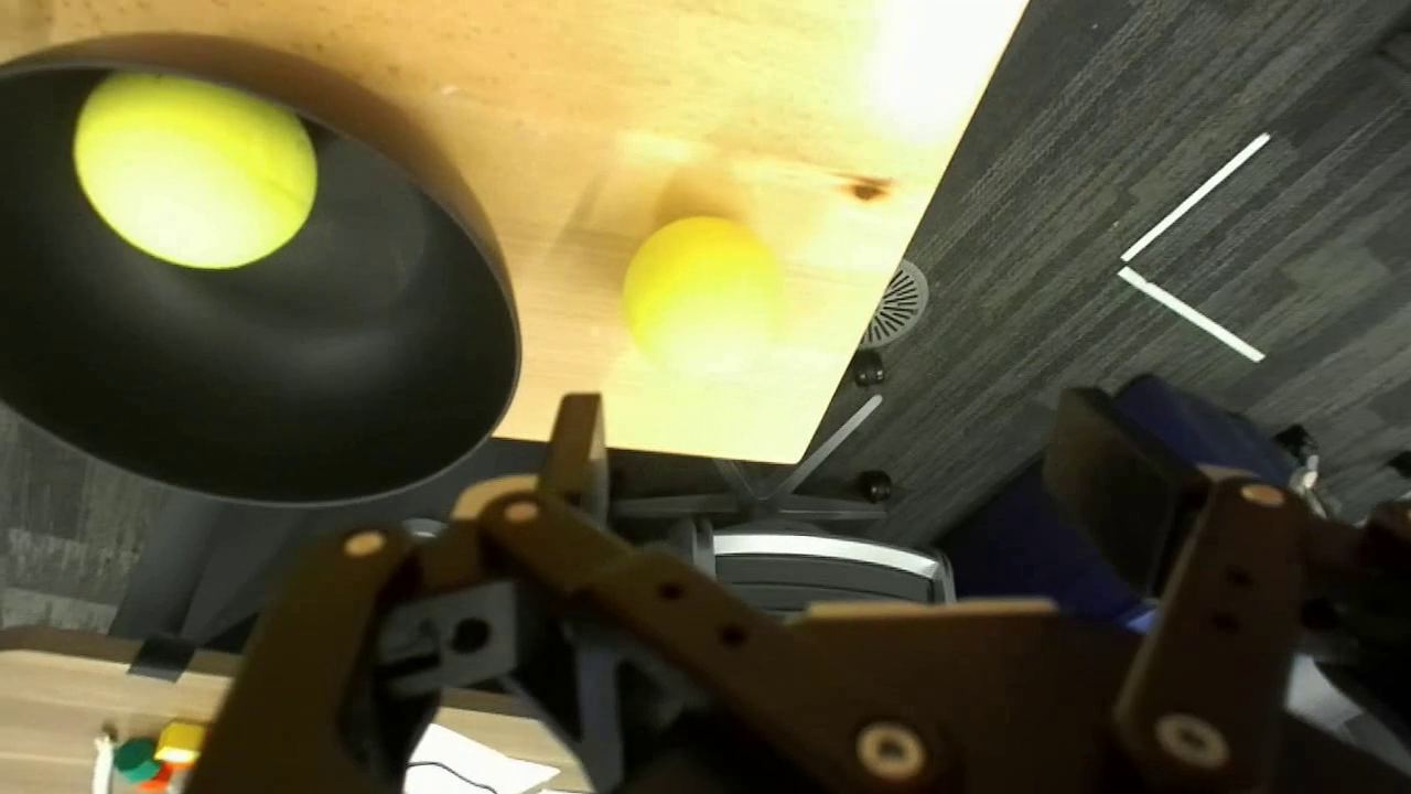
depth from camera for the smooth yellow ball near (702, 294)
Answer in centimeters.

29.1 centimeters.

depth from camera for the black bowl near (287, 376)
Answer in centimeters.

32.2 centimeters.

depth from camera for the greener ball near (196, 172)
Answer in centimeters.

23.3 centimeters.

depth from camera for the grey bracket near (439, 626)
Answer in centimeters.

10.0 centimeters.

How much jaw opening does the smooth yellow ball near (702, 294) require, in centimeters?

6.1 centimeters.

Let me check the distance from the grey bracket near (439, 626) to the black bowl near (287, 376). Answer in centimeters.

26.2 centimeters.

